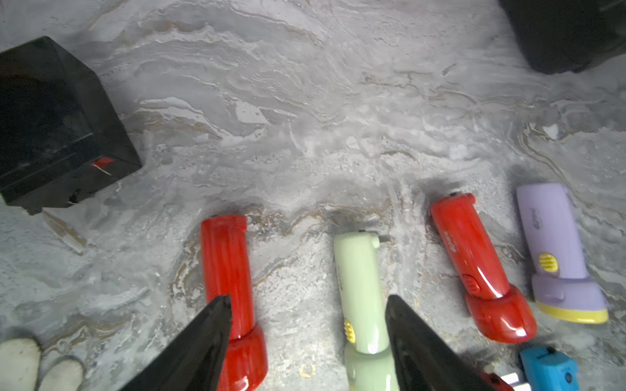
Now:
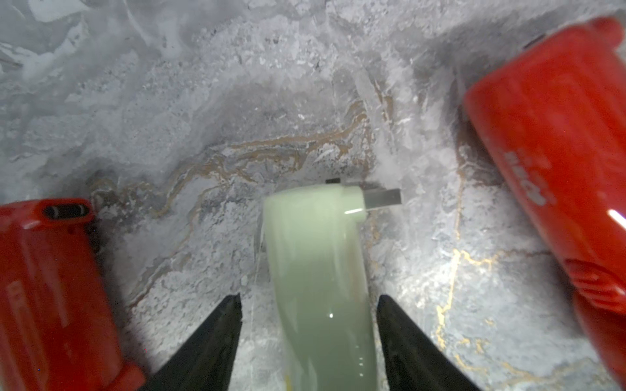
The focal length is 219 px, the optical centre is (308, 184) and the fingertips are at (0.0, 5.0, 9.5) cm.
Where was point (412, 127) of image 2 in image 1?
[409, 213]
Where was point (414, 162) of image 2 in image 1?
[409, 228]
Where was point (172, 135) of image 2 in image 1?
[300, 193]
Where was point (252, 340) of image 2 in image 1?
[323, 312]
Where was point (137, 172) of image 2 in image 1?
[276, 208]
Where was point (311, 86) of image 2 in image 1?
[370, 186]
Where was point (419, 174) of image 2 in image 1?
[411, 234]
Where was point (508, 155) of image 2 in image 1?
[445, 232]
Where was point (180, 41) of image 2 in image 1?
[314, 152]
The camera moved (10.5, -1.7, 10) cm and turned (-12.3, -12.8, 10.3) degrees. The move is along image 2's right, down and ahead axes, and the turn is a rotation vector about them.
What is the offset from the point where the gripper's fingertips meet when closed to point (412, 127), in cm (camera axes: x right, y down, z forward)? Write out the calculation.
Same point in image 1: (409, 213)
Lens distortion: small
Corrected for the turn = (409, 213) rotated by (12.3, 12.8, -10.3) degrees = (477, 140)
Parallax in x = 477 − 412 = 65 px
Pixels from centre = 477 − 308 = 169 px
Depth = (focal length × move right − pixels from centre × move ahead) / parallax = (219 × 10.5 − 169 × 10) / 65 = (2299.5 − 1690) / 65 = 609.5 / 65 = 9.4 cm
Right of the camera = (x − centre x) × depth / focal length = (412 − 308) × 9.4 / 219 = 4.5 cm
Down from the camera = (y − centre y) × depth / focal length = (127 − 184) × 9.4 / 219 = -2.4 cm
From the fingertips = (right, down, depth) − fingertips = (4.5, -2.4, 9.4) − (0.0, 5.0, 9.5) = (4.5, -7.4, -0.1) cm
Between the fingers? no
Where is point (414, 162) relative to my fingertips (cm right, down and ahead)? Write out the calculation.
Same point in image 1: (409, 228)
Lens distortion: small
Corrected for the turn = (409, 228) rotated by (12.3, 12.8, -10.3) degrees = (478, 157)
Parallax in x = 478 − 414 = 64 px
Pixels from centre = 478 − 308 = 170 px
Depth = (focal length × move right − pixels from centre × move ahead) / parallax = (219 × 10.5 − 170 × 10) / 64 = (2299.5 − 1700) / 64 = 599.5 / 64 = 9.4 cm
Right of the camera = (x − centre x) × depth / focal length = (414 − 308) × 9.4 / 219 = 4.5 cm
Down from the camera = (y − centre y) × depth / focal length = (162 − 184) × 9.4 / 219 = -0.9 cm
From the fingertips = (right, down, depth) − fingertips = (4.5, -0.9, 9.4) − (0.0, 5.0, 9.5) = (4.5, -5.9, -0.1) cm
Between the fingers? no
